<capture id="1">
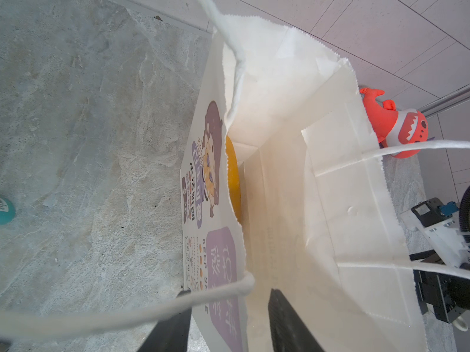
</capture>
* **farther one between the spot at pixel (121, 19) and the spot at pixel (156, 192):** the spot at pixel (121, 19)
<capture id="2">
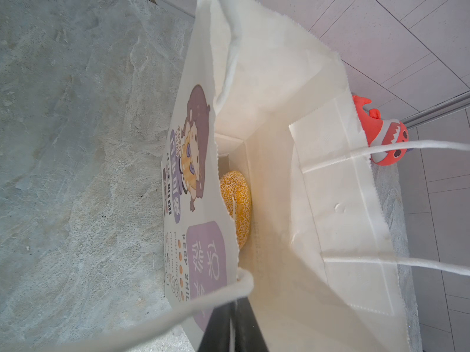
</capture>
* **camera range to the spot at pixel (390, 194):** 0.673 m
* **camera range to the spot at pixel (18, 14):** 0.297 m
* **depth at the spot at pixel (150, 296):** 0.293 m
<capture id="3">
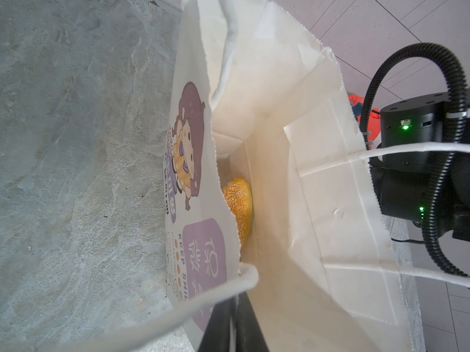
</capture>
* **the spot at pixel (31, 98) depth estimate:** 0.282 m
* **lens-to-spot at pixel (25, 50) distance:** 0.291 m
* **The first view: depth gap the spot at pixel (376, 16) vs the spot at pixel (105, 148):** 0.162 m
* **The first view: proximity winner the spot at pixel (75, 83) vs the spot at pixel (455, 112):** the spot at pixel (75, 83)
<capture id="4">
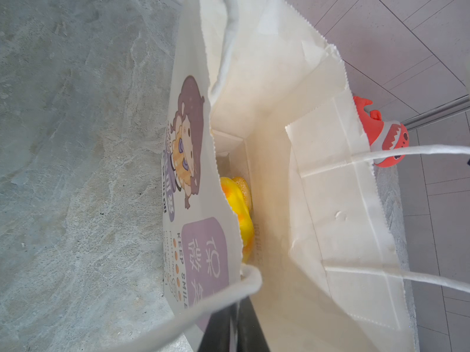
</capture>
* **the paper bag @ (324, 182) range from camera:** 0.201 m
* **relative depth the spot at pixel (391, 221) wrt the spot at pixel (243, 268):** 0.552 m
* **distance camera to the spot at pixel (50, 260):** 0.248 m
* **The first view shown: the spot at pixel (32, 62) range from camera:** 0.315 m
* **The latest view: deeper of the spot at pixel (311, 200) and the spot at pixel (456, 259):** the spot at pixel (456, 259)
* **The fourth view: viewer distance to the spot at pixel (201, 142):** 0.105 m
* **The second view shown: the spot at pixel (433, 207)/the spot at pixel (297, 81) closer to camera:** the spot at pixel (297, 81)
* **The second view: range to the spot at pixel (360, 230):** 0.176 m
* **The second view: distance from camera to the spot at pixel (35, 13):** 0.307 m
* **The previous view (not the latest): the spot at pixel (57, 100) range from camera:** 0.296 m
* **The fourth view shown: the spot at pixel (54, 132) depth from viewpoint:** 0.279 m
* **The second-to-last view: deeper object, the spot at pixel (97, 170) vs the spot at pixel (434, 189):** the spot at pixel (97, 170)
